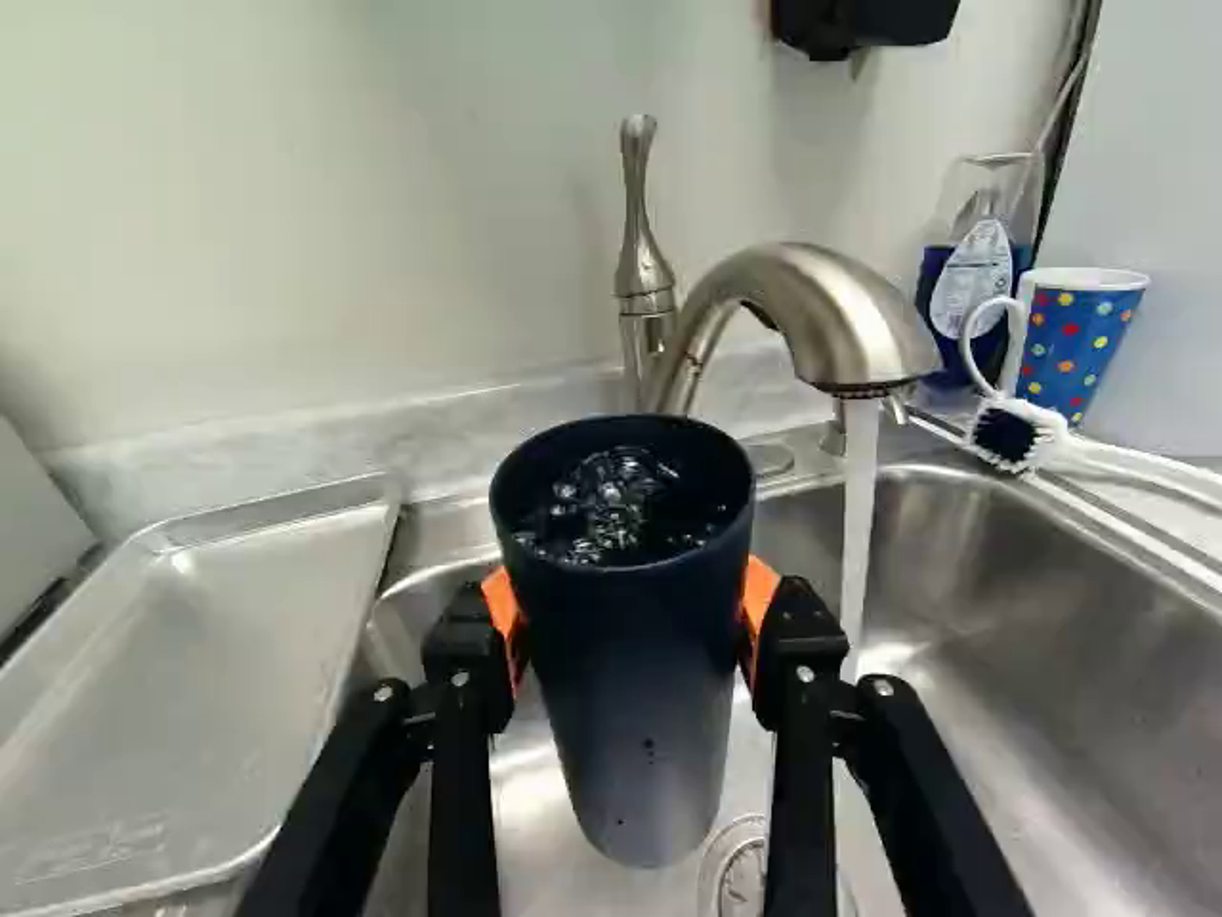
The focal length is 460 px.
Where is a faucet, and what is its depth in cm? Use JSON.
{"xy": [850, 329], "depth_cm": 17.1}
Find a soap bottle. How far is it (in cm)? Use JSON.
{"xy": [982, 228], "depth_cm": 41.2}
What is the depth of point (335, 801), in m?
0.093
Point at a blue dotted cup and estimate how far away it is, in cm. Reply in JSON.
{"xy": [1072, 314], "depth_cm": 36.6}
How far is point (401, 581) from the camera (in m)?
0.354
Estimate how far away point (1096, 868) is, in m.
0.314
